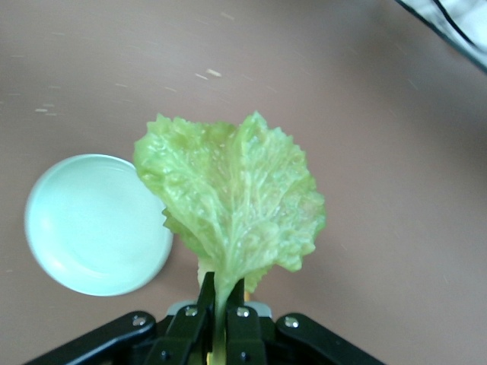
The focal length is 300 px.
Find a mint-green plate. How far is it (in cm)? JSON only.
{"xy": [97, 235], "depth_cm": 42.4}
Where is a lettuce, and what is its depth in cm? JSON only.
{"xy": [236, 186], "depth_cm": 15.2}
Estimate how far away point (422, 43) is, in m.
0.396
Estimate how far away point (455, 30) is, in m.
0.393
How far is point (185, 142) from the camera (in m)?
0.166
